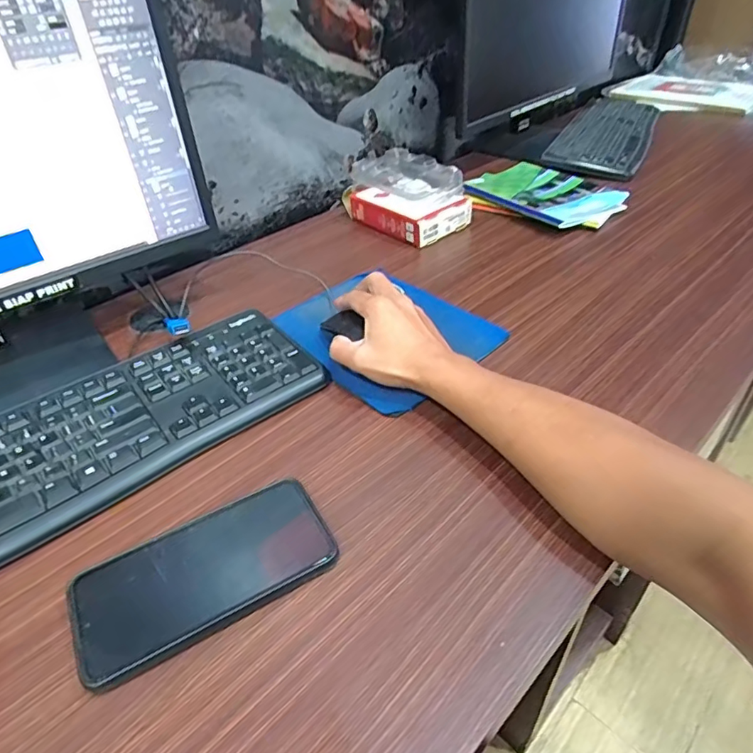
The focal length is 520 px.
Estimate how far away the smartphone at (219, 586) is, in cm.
34.6
